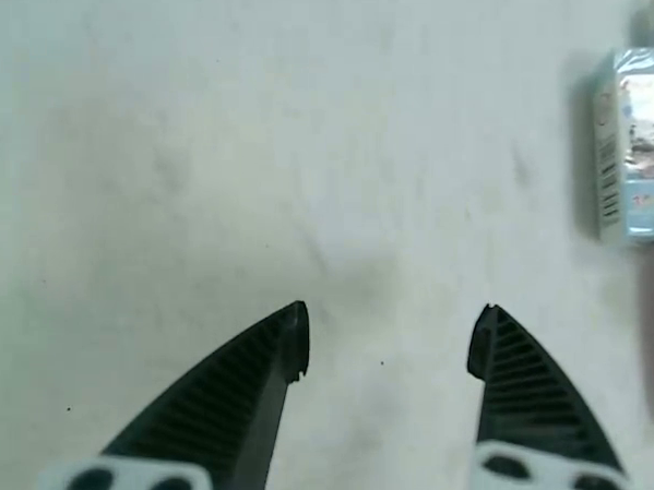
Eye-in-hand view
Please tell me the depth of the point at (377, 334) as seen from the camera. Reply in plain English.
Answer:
Close to 17.6 cm.
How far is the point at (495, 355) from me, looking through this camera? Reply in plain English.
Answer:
Roughly 10.7 cm.
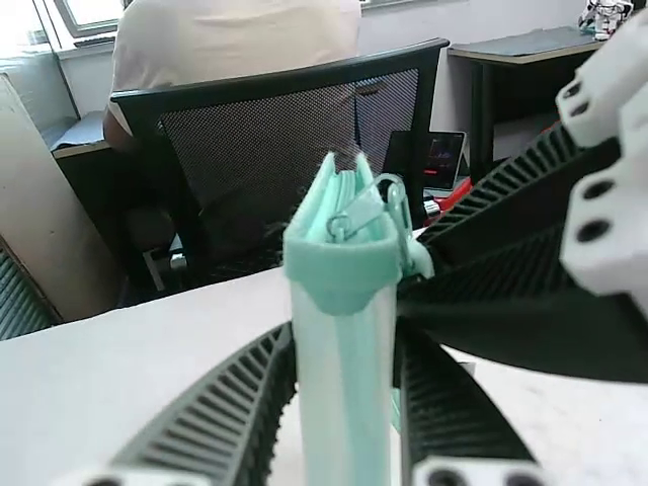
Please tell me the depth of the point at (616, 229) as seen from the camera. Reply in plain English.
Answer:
Close to 8.3 cm.
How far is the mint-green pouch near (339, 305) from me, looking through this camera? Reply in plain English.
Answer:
Roughly 10.9 cm.
